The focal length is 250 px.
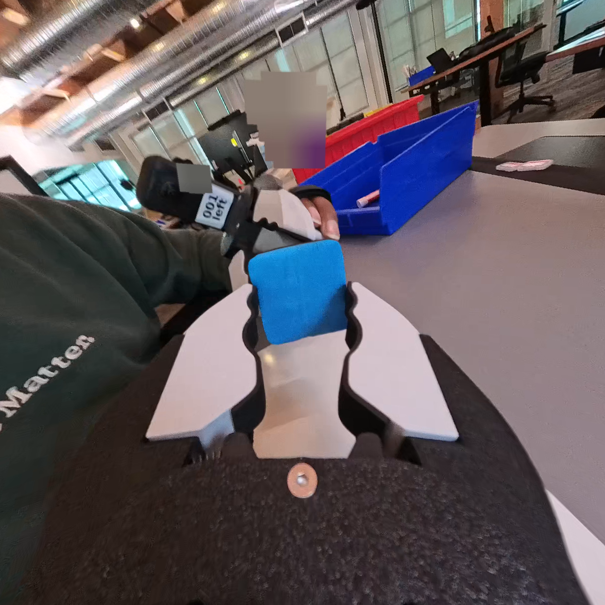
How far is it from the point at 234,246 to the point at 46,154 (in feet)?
21.80

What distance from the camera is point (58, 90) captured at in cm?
400.5

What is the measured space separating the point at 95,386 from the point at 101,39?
4387 millimetres

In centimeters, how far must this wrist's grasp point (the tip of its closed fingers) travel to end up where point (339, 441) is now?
11.5

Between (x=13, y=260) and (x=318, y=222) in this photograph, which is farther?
(x=13, y=260)

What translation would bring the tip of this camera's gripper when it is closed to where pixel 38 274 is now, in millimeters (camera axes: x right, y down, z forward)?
(-274, -21, 120)

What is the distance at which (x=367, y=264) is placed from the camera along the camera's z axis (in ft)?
1.18

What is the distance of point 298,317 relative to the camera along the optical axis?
13.7 cm

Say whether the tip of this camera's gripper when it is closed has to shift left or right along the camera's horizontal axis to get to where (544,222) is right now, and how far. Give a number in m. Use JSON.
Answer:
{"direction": "right", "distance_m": 0.264}

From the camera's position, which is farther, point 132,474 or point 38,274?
point 38,274

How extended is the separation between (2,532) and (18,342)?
0.14 m

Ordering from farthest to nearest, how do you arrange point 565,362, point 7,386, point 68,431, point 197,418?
point 68,431 > point 7,386 > point 565,362 > point 197,418

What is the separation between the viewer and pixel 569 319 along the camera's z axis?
0.599 feet

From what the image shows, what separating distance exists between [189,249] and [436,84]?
12.281ft

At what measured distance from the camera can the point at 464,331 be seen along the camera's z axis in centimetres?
21.0

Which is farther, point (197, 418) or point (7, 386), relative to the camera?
point (7, 386)

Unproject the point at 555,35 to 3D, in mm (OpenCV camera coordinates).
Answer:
(3967, -4179, 3977)

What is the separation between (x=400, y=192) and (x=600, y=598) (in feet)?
1.29

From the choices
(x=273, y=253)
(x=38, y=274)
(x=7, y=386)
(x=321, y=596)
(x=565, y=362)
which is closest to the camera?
(x=321, y=596)

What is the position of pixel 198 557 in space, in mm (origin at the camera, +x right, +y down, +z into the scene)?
(-16, 40, 40)

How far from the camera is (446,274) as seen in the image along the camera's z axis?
0.27 meters

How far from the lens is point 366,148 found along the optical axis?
1.894 feet

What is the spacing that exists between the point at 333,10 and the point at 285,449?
7.49 metres

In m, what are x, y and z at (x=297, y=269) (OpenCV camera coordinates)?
(-0.003, -0.017, 0.130)

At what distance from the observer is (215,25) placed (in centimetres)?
392.1

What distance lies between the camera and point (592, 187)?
29.0 cm

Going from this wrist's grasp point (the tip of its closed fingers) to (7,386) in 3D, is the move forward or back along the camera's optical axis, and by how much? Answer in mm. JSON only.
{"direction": "forward", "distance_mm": 69}
